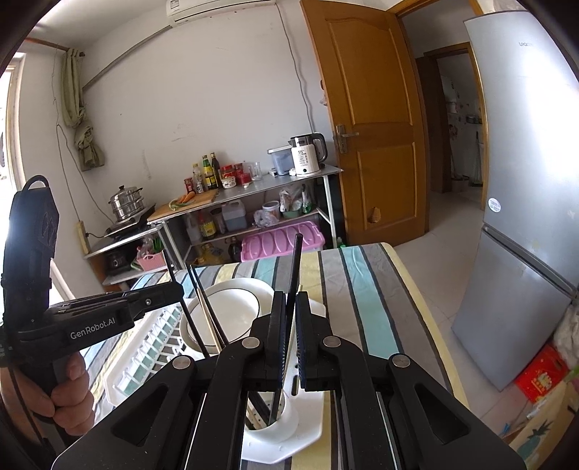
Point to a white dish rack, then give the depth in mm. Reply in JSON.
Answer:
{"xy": [311, 430], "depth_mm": 181}

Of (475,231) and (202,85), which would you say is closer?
(202,85)

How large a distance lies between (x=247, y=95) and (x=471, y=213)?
2562 mm

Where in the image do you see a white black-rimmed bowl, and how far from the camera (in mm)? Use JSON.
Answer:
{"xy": [232, 311], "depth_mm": 339}

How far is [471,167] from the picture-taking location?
2.414 metres

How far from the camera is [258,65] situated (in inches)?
49.28

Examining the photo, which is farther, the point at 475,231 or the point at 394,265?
the point at 475,231

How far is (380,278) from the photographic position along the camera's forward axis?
41.1 cm

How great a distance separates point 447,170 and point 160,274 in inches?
131.10

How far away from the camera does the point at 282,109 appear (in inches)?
56.53

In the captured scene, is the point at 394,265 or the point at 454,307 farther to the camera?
the point at 454,307

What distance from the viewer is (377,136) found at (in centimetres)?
128.0

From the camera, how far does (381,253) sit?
482 millimetres

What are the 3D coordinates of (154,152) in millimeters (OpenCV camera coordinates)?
(-1019, -696, 1384)

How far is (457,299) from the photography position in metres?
1.061

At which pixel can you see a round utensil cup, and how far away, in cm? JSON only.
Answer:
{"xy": [280, 428], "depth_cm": 16.7}

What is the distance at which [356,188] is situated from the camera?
1.418 meters

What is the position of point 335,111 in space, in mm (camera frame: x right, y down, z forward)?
(292, -803, 1167)

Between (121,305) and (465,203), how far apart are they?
315.2 centimetres

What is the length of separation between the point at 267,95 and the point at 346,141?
0.686 metres
